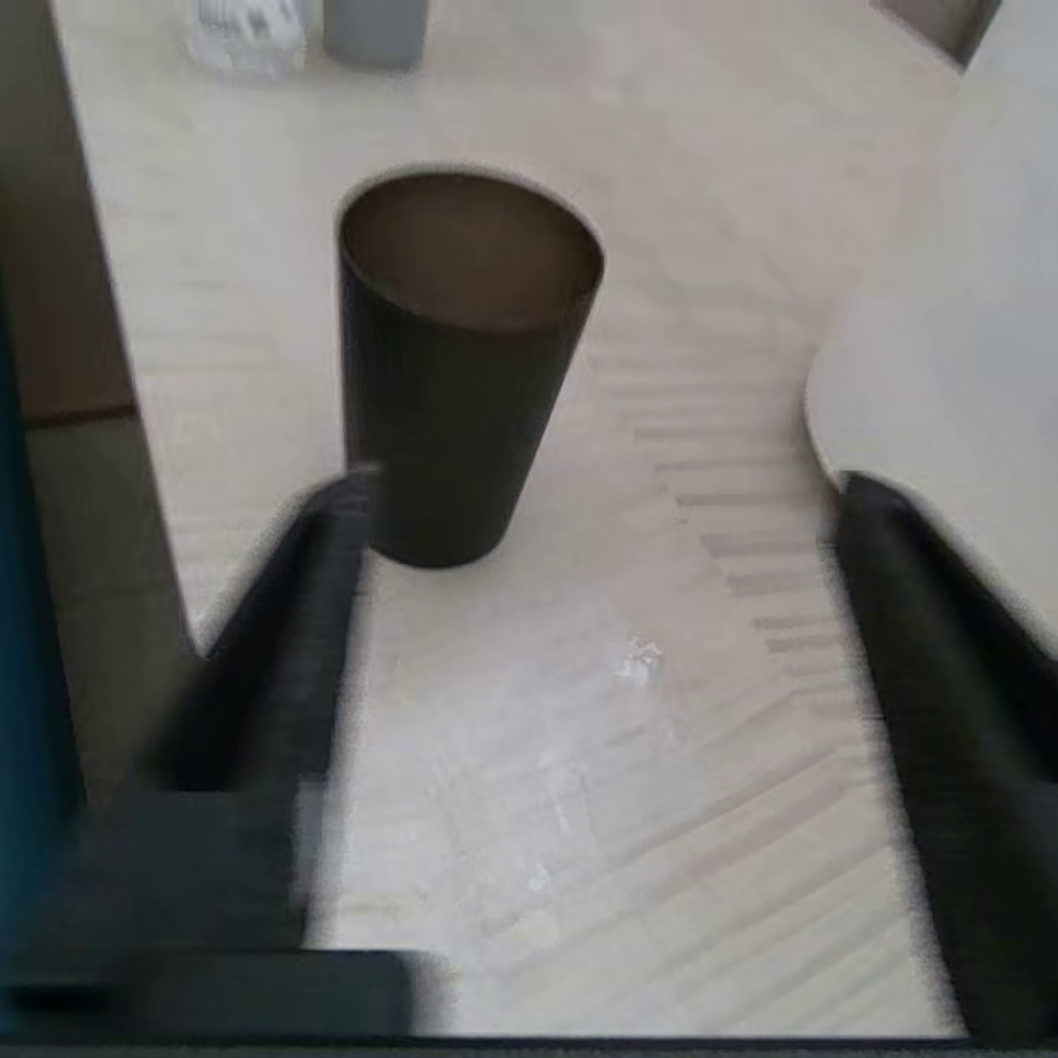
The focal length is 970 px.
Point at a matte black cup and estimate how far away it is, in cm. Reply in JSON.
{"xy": [459, 360], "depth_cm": 25.9}
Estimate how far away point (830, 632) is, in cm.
35.9
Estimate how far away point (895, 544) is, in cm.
10.7
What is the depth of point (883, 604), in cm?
10.5
